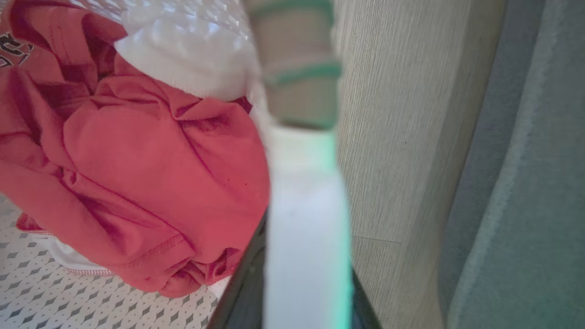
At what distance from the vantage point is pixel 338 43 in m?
0.248

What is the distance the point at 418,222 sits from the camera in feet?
0.857

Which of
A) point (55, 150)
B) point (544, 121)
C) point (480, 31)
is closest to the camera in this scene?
point (544, 121)

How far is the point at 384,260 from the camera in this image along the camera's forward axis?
0.893 feet

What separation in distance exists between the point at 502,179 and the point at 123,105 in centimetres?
23.8

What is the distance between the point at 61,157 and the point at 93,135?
0.084 ft

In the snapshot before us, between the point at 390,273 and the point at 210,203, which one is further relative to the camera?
the point at 390,273

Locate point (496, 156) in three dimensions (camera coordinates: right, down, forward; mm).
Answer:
(131, -4, 140)

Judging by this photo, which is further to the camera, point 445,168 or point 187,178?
point 445,168

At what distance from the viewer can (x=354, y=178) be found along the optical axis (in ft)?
0.860

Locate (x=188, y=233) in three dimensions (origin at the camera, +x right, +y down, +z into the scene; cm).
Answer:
(-7.2, 4.9, 15.5)

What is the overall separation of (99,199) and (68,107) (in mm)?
67

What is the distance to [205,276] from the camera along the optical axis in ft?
0.555

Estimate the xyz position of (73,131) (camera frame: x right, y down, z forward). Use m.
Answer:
(-0.136, -0.020, 0.136)

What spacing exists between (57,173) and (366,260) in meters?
0.300

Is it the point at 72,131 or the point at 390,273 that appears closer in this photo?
the point at 72,131

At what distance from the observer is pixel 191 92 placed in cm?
14.0

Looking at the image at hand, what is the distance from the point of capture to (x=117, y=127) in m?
0.138

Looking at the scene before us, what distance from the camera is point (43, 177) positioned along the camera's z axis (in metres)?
0.131

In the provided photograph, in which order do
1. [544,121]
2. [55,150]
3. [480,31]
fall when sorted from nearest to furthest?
[544,121] → [55,150] → [480,31]

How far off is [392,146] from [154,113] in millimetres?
231

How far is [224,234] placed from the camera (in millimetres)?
156

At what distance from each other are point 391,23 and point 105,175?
0.292 m
